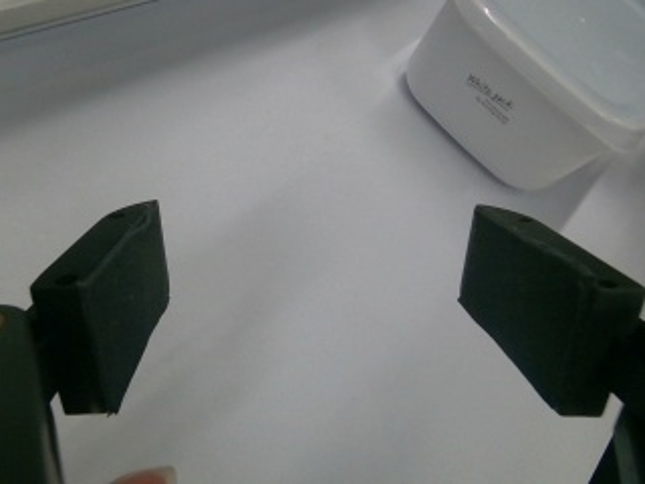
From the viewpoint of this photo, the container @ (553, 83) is 0.204 metres away.
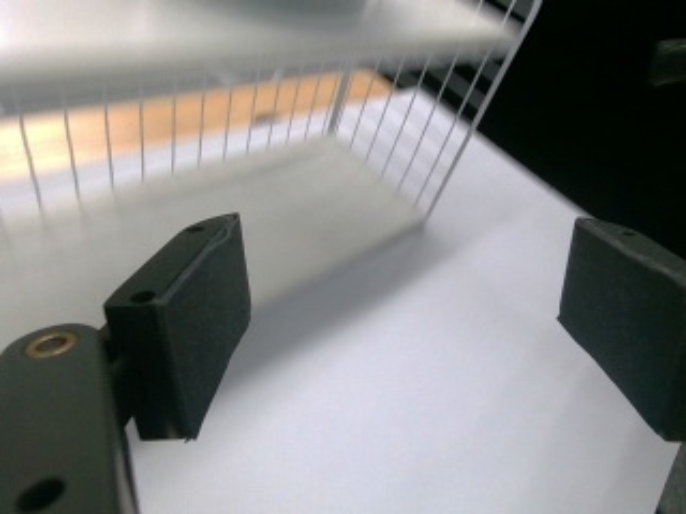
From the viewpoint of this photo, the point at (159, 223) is 0.371 metres away.
